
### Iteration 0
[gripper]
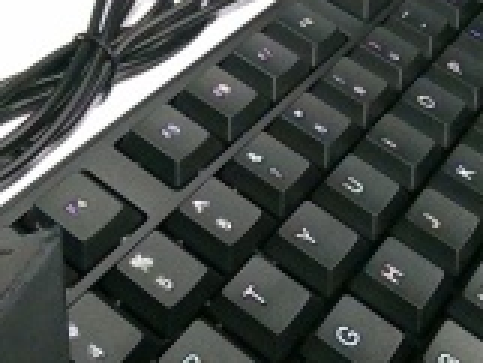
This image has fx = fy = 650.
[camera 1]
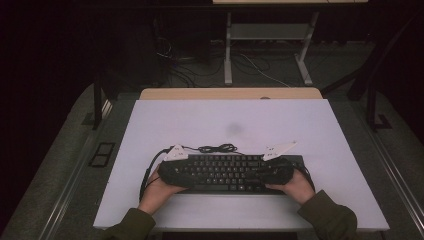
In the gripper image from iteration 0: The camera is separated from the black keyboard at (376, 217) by 14.6 centimetres.

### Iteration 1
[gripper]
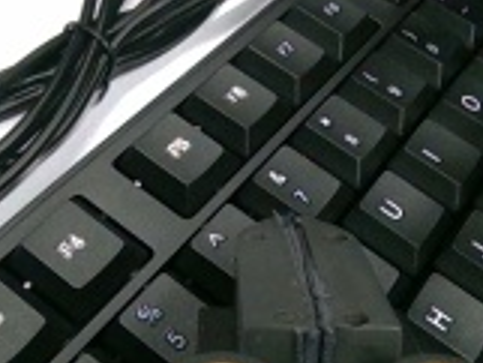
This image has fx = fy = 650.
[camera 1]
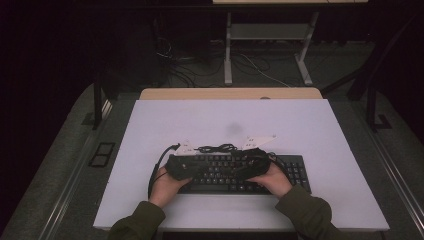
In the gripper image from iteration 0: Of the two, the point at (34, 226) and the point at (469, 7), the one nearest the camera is the point at (34, 226).
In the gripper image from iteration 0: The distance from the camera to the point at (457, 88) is 17.9 centimetres.
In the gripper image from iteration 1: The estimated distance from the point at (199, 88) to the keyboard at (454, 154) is 5.6 centimetres.
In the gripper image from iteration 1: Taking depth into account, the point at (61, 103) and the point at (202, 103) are 3.4 centimetres apart.
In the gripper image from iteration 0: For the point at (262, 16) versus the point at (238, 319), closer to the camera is the point at (238, 319).
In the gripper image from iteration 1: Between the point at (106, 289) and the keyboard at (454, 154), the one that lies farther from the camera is the keyboard at (454, 154).
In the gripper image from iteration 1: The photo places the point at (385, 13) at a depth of 16.8 centimetres.
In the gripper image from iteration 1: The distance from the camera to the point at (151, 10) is 17.0 centimetres.
